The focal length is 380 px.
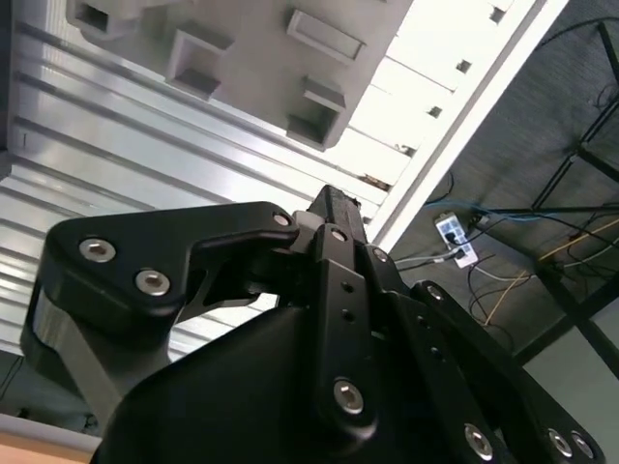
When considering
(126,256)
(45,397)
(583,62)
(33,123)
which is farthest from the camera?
(45,397)

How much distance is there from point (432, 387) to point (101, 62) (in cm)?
33.6

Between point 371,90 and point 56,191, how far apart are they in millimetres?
307

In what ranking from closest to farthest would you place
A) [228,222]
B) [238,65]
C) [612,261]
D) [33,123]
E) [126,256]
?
[126,256], [228,222], [238,65], [33,123], [612,261]

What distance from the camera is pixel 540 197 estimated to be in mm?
1193

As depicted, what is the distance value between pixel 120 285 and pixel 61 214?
1.218 feet

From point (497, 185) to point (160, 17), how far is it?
123.3 cm

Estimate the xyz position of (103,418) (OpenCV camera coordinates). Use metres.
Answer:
(-0.037, 0.034, 0.068)

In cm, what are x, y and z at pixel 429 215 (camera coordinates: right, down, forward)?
(42.4, -4.9, 133.5)

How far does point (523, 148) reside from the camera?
1.198 m

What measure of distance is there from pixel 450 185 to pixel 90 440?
4.098 ft

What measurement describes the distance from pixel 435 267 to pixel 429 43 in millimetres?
1262

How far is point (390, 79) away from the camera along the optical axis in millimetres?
307

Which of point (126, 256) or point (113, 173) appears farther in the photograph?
point (113, 173)

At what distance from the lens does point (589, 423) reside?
52.78 inches

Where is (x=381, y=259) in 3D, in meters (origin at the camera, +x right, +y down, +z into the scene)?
(0.025, 0.010, 0.128)

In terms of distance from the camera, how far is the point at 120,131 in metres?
0.331

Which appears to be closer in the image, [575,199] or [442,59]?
[442,59]

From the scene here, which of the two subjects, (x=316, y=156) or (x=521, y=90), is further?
(x=521, y=90)

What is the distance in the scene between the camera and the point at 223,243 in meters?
0.098

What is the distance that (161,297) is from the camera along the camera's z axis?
72 mm

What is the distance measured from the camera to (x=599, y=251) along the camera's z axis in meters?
1.373

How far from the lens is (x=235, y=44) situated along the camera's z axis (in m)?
0.286
